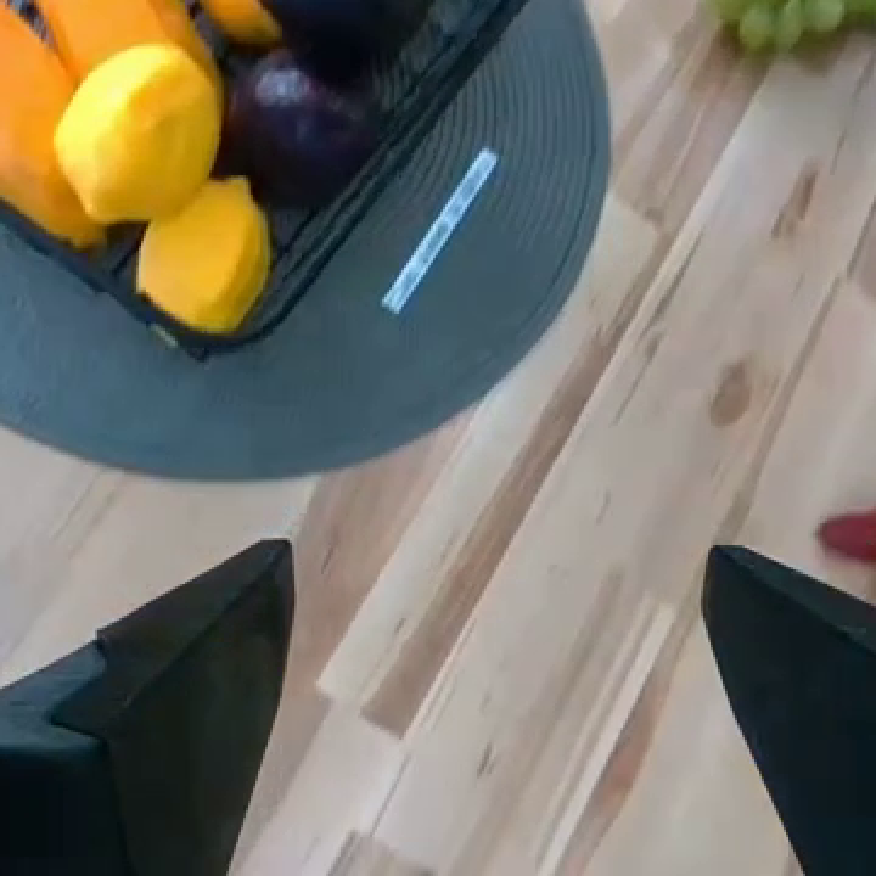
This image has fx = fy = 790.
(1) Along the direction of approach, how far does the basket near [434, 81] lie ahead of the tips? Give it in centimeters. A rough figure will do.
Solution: About 33 cm
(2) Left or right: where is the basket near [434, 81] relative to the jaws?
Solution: Left
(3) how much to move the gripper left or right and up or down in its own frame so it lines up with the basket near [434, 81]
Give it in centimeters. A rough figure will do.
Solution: 2 cm to the left, 9 cm up
